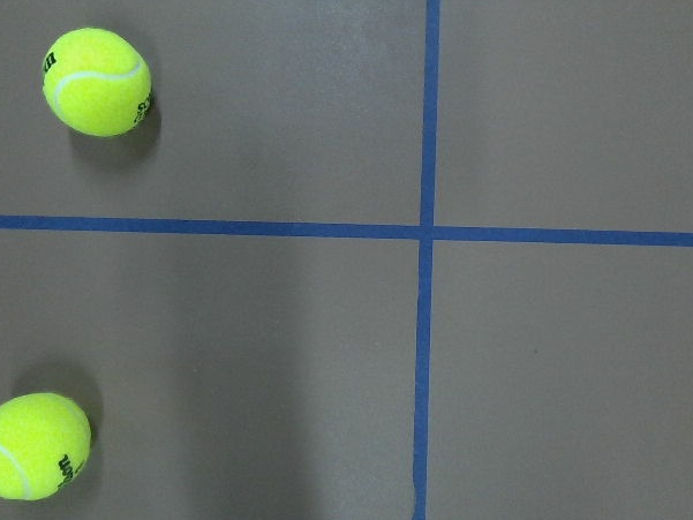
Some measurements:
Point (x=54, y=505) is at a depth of 15.3 in.
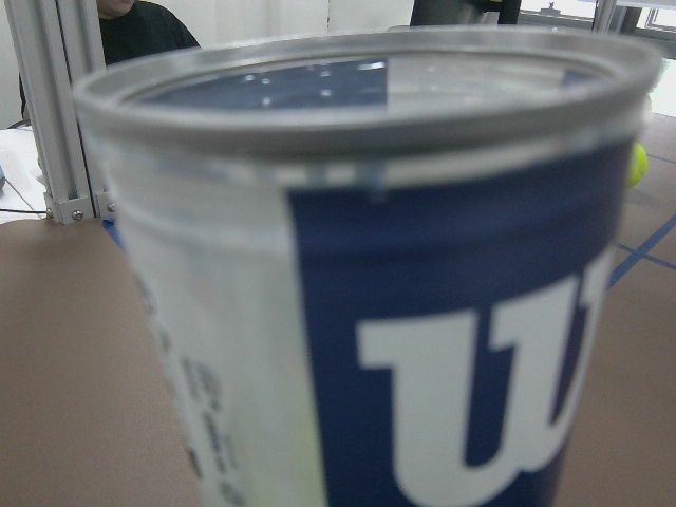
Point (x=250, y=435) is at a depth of 7.0 in.
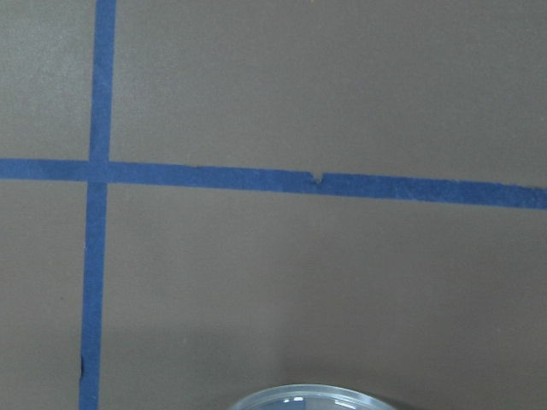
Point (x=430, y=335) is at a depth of 6.8 in.
